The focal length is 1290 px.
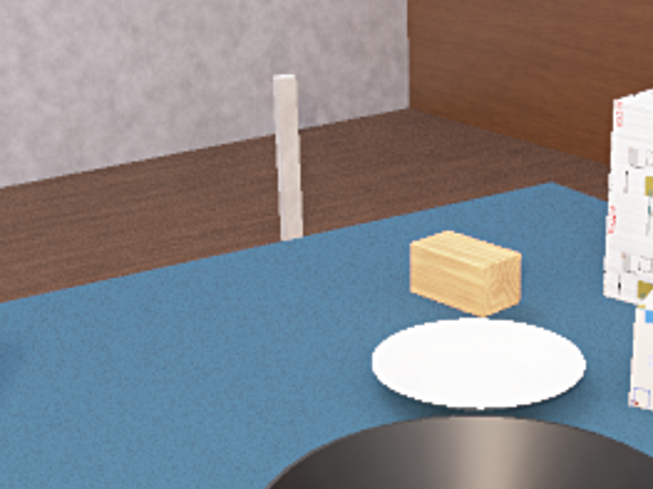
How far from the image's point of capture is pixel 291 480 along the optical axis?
0.710 metres

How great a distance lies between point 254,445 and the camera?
83.4cm

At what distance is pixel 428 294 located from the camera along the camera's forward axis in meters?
1.064

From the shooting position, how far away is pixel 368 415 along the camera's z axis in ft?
2.848

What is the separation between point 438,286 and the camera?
1.053 meters
